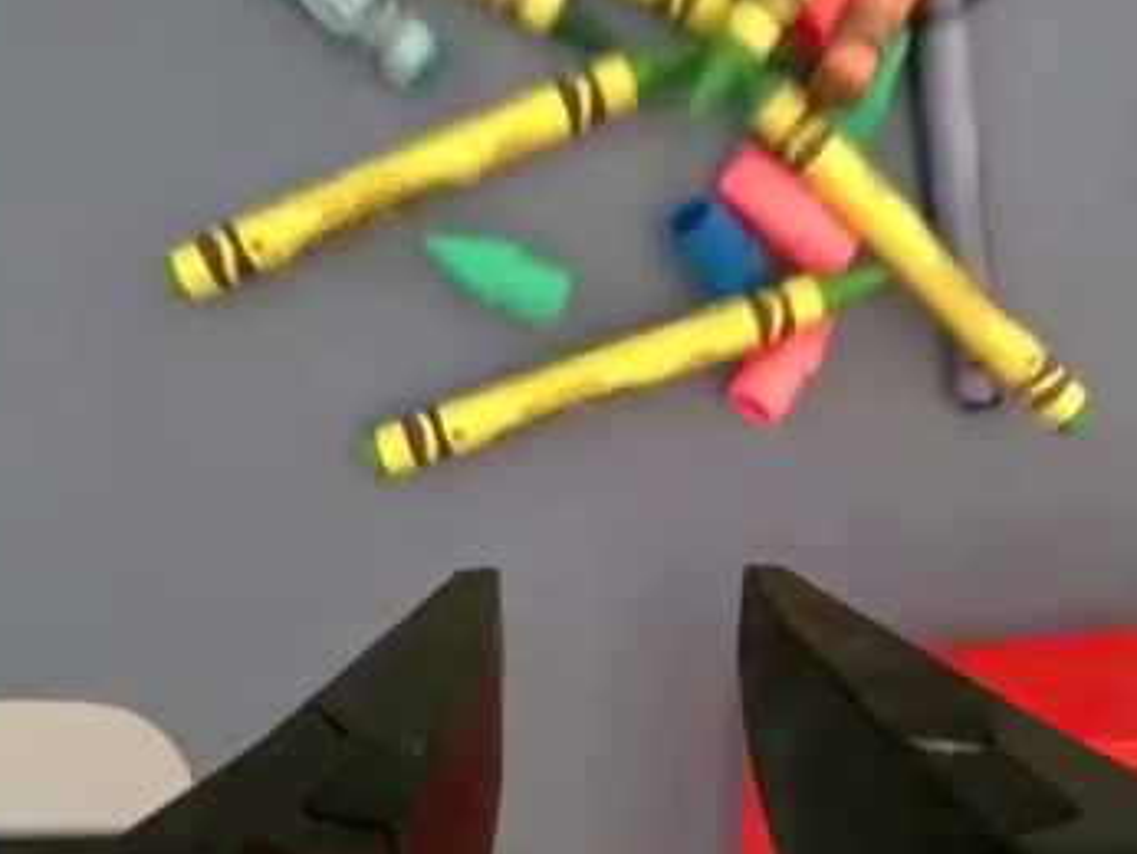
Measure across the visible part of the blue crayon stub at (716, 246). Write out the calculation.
True span: about 1.6 cm
Endpoints: (694, 202), (738, 290)
Apparent span = sqrt((738 - 694)^2 + (290 - 202)^2) = 98 px
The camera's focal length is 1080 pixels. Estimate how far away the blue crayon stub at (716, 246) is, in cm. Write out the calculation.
Depth = focal length * true span / apparent span = 1080 * 1.6 / 98 = 17.6 cm
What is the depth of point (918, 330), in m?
0.196
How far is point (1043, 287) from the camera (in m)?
0.197
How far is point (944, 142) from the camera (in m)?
0.181
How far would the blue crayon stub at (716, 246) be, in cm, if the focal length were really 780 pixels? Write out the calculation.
Depth = focal length * true span / apparent span = 780 * 1.6 / 98 = 12.7 cm
